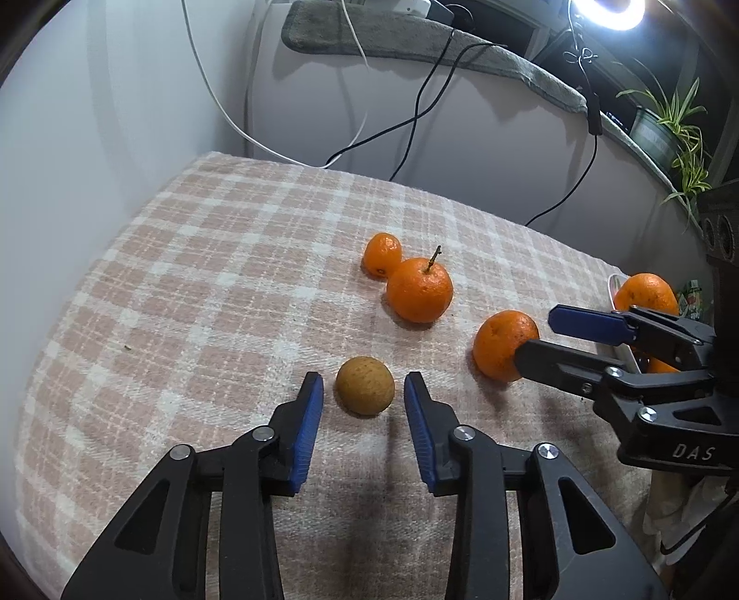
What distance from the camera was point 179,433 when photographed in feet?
0.310

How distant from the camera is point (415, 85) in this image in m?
0.286

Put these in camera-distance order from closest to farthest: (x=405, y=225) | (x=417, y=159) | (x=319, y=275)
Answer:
(x=319, y=275)
(x=405, y=225)
(x=417, y=159)

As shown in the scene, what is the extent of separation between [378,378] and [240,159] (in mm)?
250

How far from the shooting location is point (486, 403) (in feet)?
0.452

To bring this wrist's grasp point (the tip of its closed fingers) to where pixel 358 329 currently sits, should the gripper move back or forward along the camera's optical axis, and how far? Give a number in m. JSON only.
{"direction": "forward", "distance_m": 0.020}

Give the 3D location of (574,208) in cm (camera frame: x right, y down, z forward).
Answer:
(38.2, -17.9, 39.0)

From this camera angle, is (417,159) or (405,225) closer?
(405,225)

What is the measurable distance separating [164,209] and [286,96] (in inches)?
10.04

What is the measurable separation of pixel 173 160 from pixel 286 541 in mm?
304

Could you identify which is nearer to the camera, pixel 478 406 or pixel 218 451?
pixel 218 451

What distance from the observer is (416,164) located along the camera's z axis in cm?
38.2

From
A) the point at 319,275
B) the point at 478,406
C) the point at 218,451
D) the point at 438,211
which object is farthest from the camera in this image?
the point at 438,211

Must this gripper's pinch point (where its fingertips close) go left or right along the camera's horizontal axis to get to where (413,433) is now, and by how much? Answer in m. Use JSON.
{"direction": "right", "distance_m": 0.018}

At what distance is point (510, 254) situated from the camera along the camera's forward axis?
9.18 inches

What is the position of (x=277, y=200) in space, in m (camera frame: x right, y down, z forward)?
(-0.069, -0.084, 0.206)

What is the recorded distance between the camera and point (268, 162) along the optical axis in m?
0.243

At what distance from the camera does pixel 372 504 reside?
9.6 centimetres

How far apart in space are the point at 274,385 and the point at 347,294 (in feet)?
0.222

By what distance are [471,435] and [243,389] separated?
0.096m

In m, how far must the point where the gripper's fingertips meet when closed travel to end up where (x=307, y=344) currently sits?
0.033

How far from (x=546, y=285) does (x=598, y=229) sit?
383mm

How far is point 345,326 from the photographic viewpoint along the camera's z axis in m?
0.150

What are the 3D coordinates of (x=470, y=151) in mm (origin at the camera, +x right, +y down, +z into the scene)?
(156, -230, 353)

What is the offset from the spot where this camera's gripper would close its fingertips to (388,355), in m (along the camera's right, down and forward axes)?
(0.013, -0.010, 0.015)

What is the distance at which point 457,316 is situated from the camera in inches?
6.72
